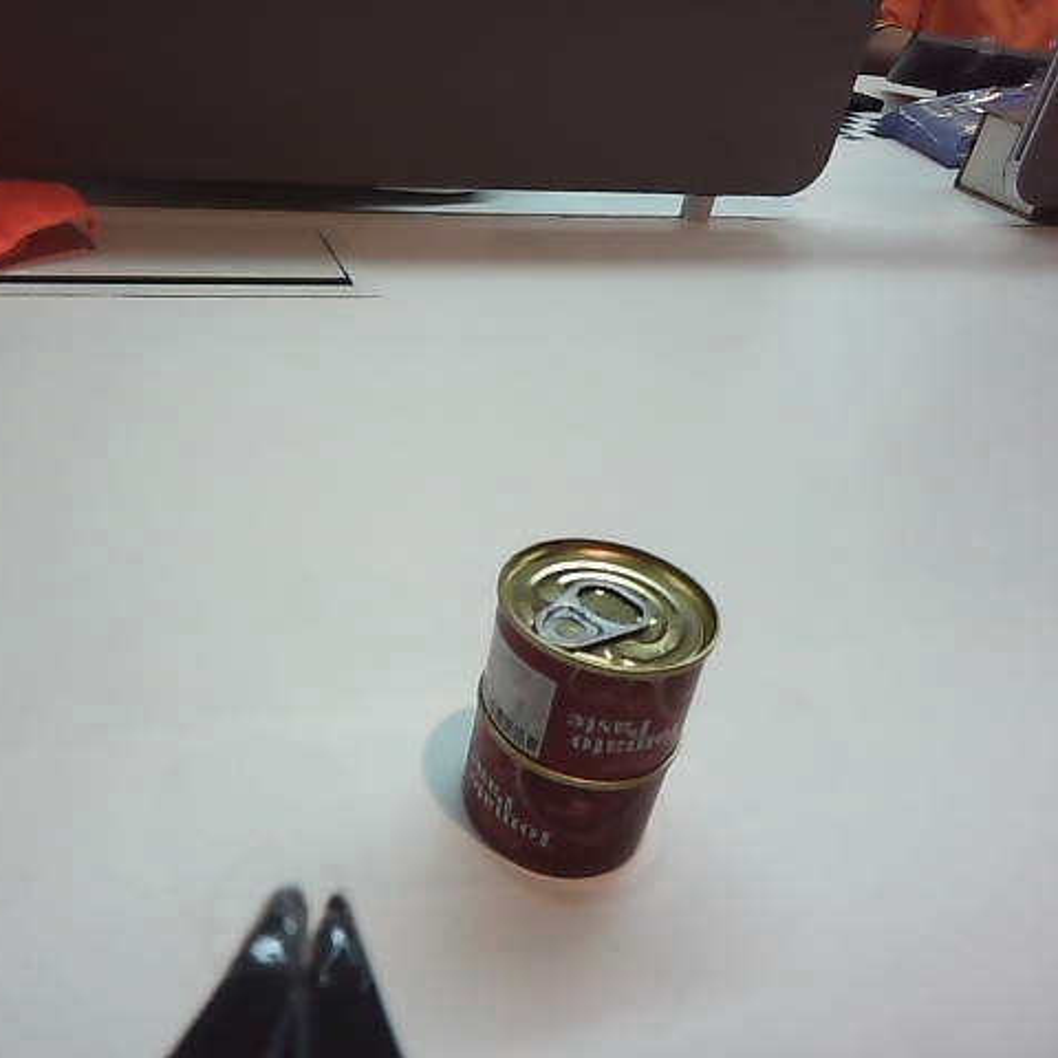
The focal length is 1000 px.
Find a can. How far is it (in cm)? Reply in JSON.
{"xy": [602, 629], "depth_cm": 24.1}
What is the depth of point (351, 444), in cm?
44.4
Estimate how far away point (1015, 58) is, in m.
1.284
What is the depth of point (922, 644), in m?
0.368
